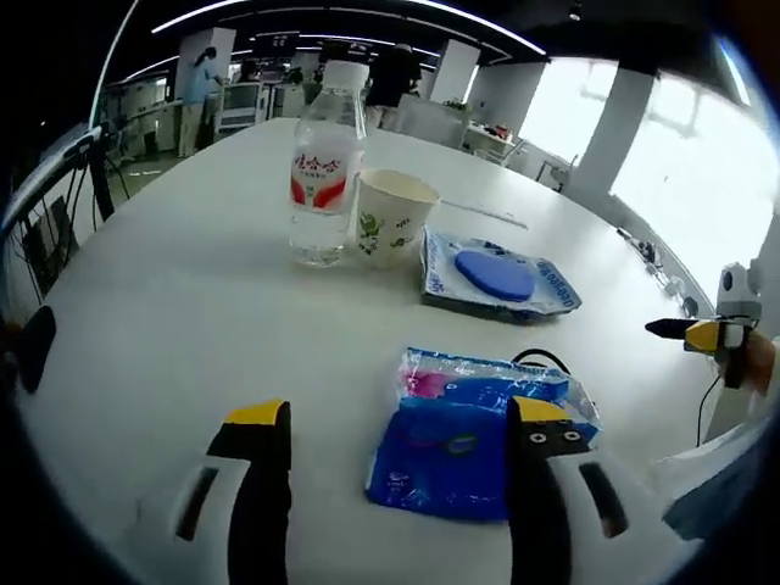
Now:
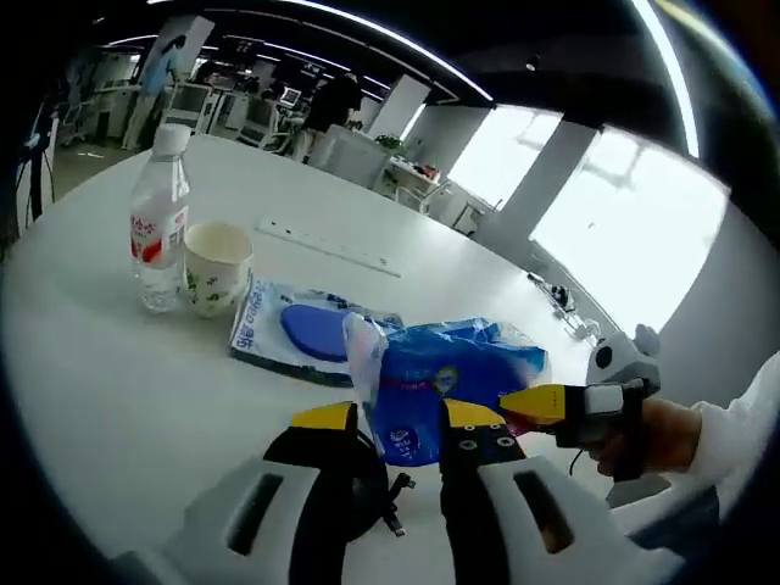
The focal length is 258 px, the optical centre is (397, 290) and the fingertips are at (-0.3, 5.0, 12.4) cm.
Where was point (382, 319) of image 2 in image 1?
[535, 264]
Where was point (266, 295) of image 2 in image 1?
[437, 243]
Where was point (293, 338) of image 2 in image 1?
[475, 281]
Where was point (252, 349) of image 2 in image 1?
[445, 292]
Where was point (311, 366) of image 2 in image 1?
[502, 305]
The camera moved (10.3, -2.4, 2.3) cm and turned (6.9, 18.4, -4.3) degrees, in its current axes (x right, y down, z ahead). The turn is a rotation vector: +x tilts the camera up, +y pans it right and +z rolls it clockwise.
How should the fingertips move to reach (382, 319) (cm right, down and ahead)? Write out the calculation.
Same point in image 1: (535, 264)
Lens distortion: too large to triangulate
Depth by eye ≈ 34.9 cm
Right of the camera = (x - centre x) × depth / focal length = (382 - 397) × 34.9 / 258 = -2.0 cm
Down from the camera = (y - centre y) × depth / focal length = (319 - 290) × 34.9 / 258 = 3.9 cm
Offset = (right, down, depth) - fingertips = (-2.0, 3.9, 34.9) - (-0.3, 5.0, 12.4) = (-1.7, -1.1, 22.5) cm
Between the fingers? no
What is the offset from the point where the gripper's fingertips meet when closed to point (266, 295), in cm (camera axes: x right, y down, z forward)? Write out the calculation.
Same point in image 1: (437, 243)
Lens distortion: too large to triangulate
Depth by eye ≈ 26.7 cm
Right of the camera ≈ -15.0 cm
Down from the camera ≈ 0.6 cm
Offset = (right, down, depth) - fingertips = (-15.0, 0.6, 26.7) - (-0.3, 5.0, 12.4) = (-14.7, -4.4, 14.3) cm
Between the fingers? no
